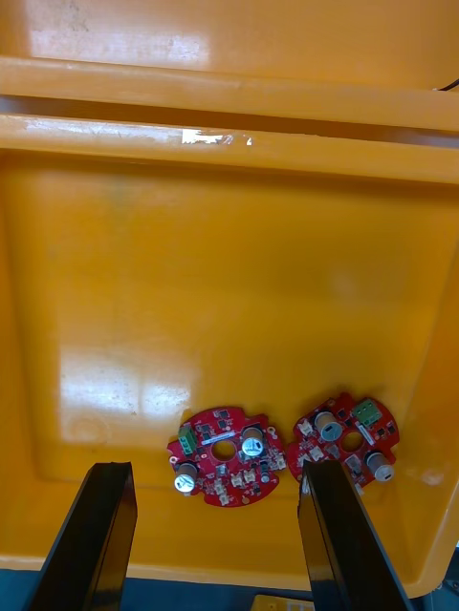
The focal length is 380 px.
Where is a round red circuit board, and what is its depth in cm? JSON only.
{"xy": [239, 478], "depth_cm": 30.1}
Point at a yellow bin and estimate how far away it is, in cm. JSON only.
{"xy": [286, 211], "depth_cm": 23.9}
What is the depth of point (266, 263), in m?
0.252
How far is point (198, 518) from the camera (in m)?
0.306
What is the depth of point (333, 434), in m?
0.270
